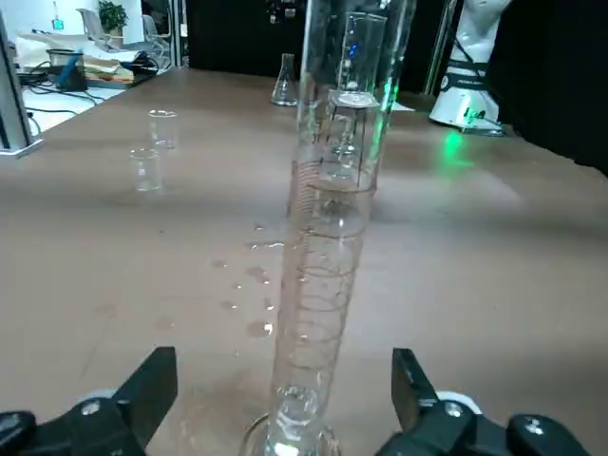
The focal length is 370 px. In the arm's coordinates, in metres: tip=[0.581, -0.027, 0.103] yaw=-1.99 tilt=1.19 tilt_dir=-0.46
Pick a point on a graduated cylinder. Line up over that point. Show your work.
Graduated cylinder: at (323, 257)
Going straight down, the gripper lands at: (279, 429)
Offset right in the image ≈ 0.011 m
Offset up in the image ≈ 0.006 m
Image right, in the arm's axes = (cos(yaw), sin(yaw)) = (cos(-1.99), sin(-1.99)) = (-0.407, -0.913)
Image up, in the arm's axes = (-sin(yaw), cos(yaw)) = (0.913, -0.407)
Move = offset right × image right + offset up × image up = 0.011 × (-0.407, -0.913) + 0.006 × (0.913, -0.407) = (0.001, -0.012) m
Goal = tip + move = (0.581, -0.027) + (0.001, -0.012) = (0.582, -0.039) m
Length of the move = √(0.001² + (-0.012)²) = 0.012 m
Lined up already (within 0.02 m)? 0.012 < 0.02, so yes
